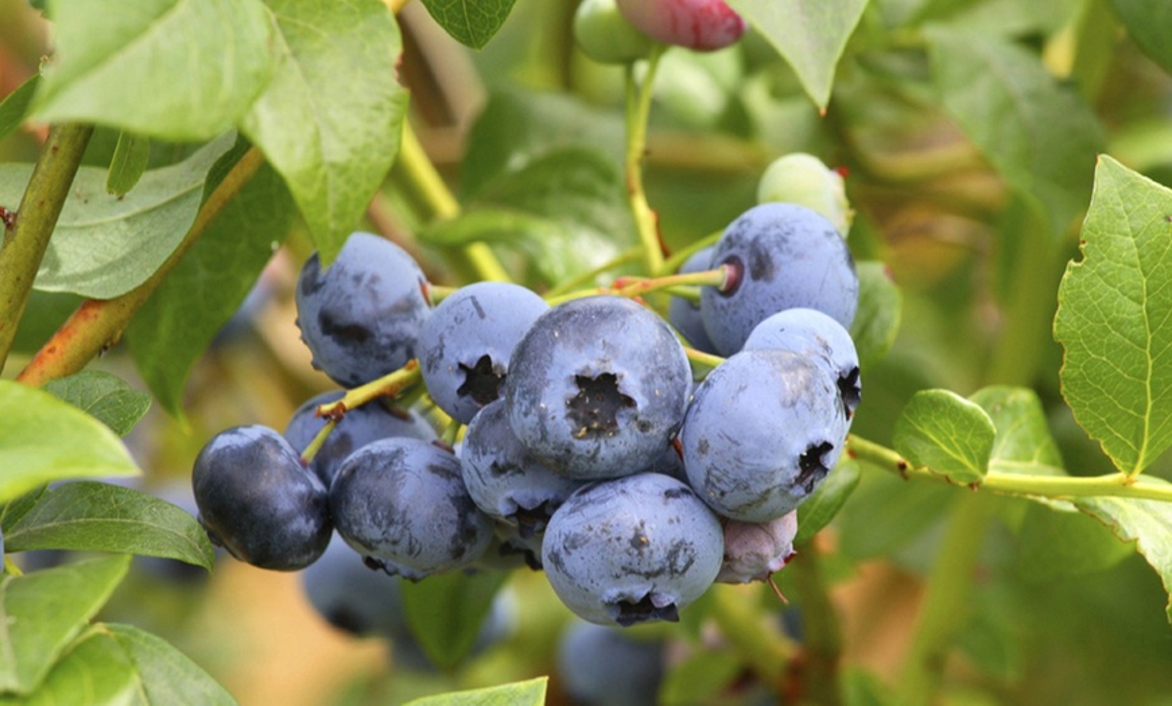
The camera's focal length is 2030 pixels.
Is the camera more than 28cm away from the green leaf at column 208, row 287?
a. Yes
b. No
b

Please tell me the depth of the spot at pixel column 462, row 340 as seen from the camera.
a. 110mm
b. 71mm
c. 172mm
c

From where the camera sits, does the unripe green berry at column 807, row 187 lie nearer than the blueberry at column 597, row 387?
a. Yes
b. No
b

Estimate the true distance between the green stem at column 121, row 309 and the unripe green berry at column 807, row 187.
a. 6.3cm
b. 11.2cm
a

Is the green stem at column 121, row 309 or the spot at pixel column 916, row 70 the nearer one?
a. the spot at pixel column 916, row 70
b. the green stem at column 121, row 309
b

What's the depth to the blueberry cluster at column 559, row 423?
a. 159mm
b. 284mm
a

